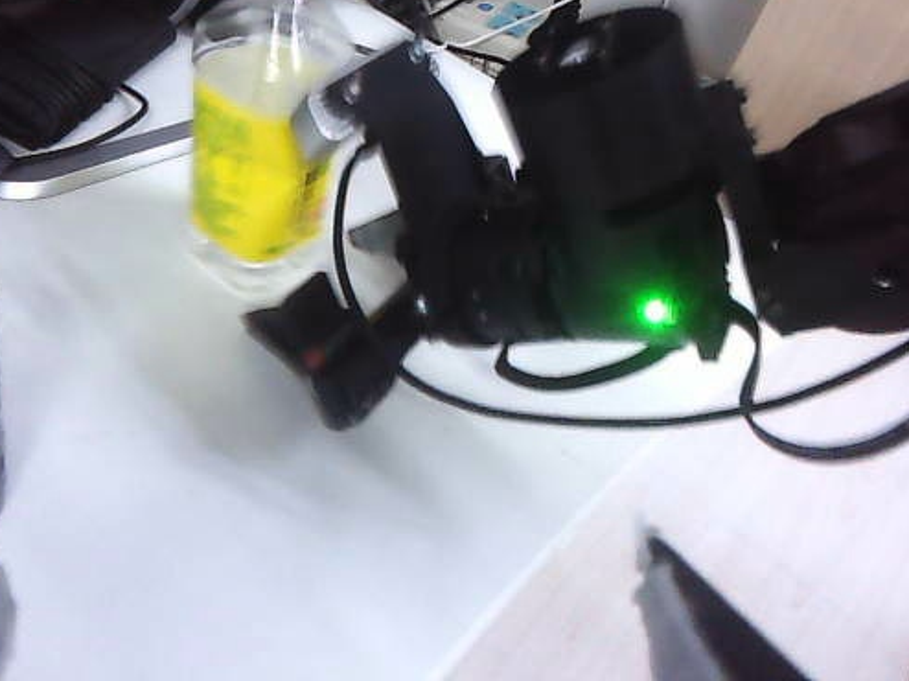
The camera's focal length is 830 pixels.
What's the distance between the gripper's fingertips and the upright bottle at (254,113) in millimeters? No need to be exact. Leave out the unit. 268
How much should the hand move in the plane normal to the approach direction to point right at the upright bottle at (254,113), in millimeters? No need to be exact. left: 53, down: 40
